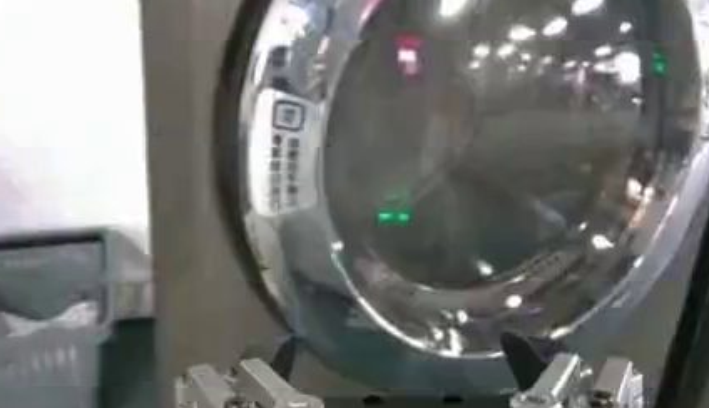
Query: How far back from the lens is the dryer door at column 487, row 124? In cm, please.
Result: The dryer door at column 487, row 124 sits about 60.3 cm away.
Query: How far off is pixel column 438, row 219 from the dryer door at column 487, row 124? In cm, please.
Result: The distance is about 11.9 cm.
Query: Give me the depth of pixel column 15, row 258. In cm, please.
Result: It's 111.1 cm away.
